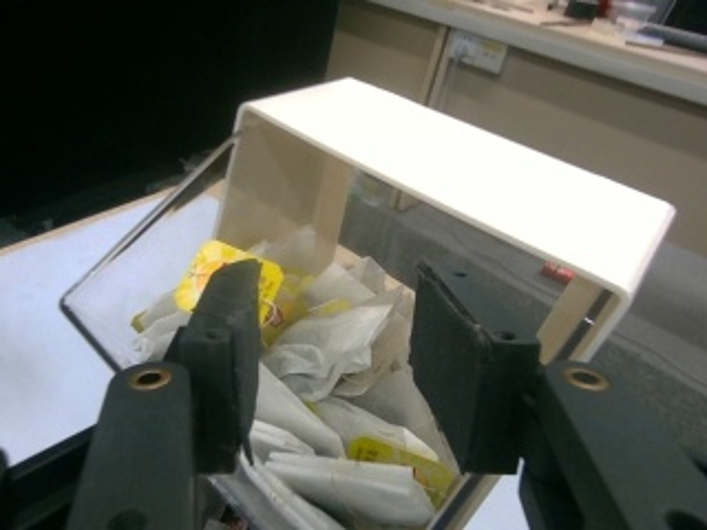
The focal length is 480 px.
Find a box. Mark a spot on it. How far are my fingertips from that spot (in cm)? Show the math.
Where the fingertips would meet: pixel (331, 292), depth ≈ 11.2 cm
Box: pixel (398, 204), depth ≈ 20.4 cm
Forward = object depth − fingertip depth = 20.4 − 11.2 = 9.2 cm
Right of the fingertips ≈ 3.6 cm
Down from the fingertips ≈ -3.2 cm
Total distance = √(forward² + right² + down²) = √(9.2² + 3.6² + (-3.2)²) = 10.4 cm
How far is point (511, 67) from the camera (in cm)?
135.8
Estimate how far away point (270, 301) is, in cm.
16.8
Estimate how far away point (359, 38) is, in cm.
165.4
